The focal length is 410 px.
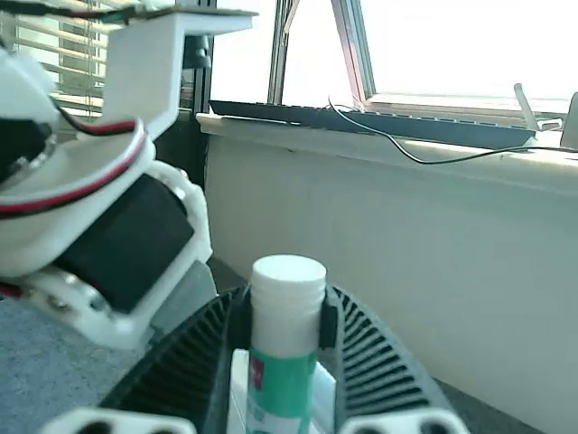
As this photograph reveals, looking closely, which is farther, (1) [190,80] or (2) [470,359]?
(1) [190,80]

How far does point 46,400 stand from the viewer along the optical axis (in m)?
0.378

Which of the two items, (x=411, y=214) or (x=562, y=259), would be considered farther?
(x=411, y=214)

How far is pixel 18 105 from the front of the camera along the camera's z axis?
8.5 cm

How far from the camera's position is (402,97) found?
956mm

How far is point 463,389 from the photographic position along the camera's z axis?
462 mm

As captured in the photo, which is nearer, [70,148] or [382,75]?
[70,148]

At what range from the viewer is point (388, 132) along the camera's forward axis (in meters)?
0.449

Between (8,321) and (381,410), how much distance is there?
57.4 cm

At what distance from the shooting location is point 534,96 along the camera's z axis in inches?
30.39

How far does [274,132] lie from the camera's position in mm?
571

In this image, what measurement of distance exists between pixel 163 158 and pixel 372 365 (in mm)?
676

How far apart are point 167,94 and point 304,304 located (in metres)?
0.071

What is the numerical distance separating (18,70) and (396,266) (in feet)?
1.520

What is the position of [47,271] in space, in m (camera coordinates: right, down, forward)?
(-0.057, 0.012, 0.093)

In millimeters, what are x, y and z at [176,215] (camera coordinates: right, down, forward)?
(-36, -1, 119)

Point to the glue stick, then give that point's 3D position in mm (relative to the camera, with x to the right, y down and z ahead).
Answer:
(284, 363), at (-4, 41, 114)

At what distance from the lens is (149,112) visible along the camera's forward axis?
12.0 centimetres
